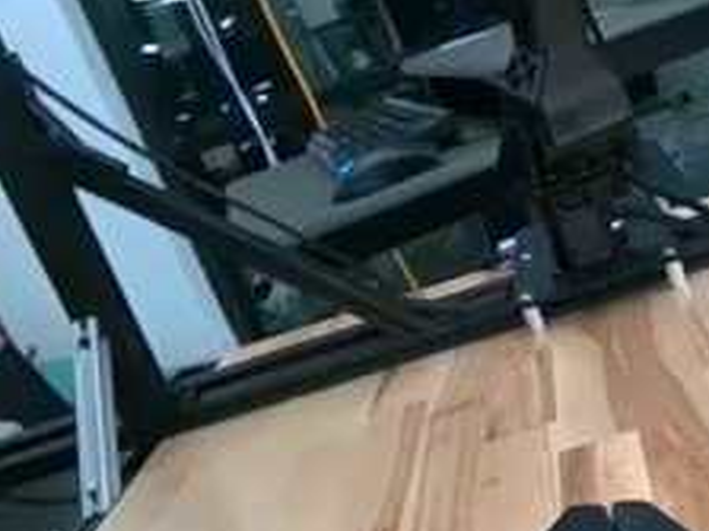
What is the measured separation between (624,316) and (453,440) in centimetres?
16.9

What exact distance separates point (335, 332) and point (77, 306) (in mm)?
201

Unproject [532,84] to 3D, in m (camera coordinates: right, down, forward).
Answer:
(0.121, -0.121, 0.694)

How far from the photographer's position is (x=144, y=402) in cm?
81.5

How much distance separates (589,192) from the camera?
0.736 meters

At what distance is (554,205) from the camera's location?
2.418ft

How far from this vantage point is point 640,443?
51.3cm

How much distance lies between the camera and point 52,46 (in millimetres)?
3435

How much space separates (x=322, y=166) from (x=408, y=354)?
0.632 m

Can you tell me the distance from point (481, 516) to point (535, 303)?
0.265 m

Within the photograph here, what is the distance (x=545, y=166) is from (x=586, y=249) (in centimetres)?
7.3

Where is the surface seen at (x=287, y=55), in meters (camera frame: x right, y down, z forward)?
(-0.207, -0.708, 3.688)

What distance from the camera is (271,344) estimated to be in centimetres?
90.3

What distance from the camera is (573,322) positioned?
0.720 metres

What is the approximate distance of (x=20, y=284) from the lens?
3619 mm

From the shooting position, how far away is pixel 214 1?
3.731 m

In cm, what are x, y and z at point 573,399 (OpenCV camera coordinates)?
(13.1, 7.9, 59.9)

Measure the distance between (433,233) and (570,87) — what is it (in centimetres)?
45.7
